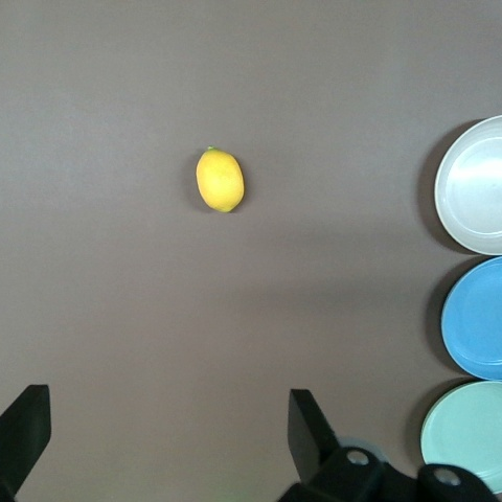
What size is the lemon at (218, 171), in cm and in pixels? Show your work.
Physical span ≈ 8.6 cm
Edge pixels: (216, 149), (223, 211)
Apparent span = √((223 - 216)² + (211 - 149)²) = 62 px
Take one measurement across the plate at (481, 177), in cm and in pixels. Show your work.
Physical span ≈ 18.8 cm
Edge pixels: (481, 122), (481, 253)
Apparent span = 253 - 122 = 131 px
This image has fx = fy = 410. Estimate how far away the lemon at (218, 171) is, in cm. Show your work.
Depth = focal length × physical span / apparent span = 410 × 8.6 / 62 = 56.9 cm
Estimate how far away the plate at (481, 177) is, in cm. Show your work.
Depth = focal length × physical span / apparent span = 410 × 18.8 / 131 = 58.8 cm
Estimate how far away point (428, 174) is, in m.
0.596
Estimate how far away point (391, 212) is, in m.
0.606
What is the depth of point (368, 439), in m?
0.663
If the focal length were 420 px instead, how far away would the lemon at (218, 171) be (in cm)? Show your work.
Depth = focal length × physical span / apparent span = 420 × 8.6 / 62 = 58.3 cm
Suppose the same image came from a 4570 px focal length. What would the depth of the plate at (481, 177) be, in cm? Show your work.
Depth = focal length × physical span / apparent span = 4570 × 18.8 / 131 = 655.8 cm
